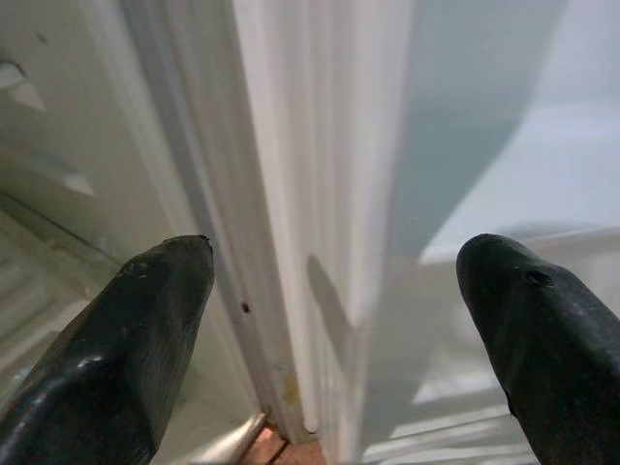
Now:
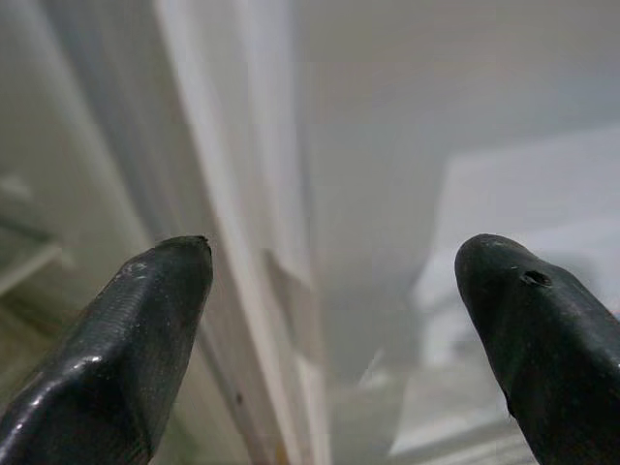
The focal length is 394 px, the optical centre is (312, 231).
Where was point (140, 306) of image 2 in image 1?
on the gripper
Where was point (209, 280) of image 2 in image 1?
on the gripper
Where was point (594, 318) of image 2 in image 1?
on the gripper
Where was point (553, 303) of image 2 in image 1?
on the gripper
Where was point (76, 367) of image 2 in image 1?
on the gripper
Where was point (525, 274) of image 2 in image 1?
on the gripper
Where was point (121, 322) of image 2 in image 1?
on the gripper
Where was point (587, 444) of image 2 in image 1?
on the gripper
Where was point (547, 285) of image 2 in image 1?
on the gripper
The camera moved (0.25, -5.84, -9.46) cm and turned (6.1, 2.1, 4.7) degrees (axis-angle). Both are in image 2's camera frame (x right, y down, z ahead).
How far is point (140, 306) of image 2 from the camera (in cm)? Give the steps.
Same point in image 1: it moves with the camera, so can't triangulate
Depth by eye ~ 6.5 cm
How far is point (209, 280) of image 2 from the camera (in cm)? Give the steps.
Same point in image 1: it moves with the camera, so can't triangulate
Depth by eye ~ 10.0 cm
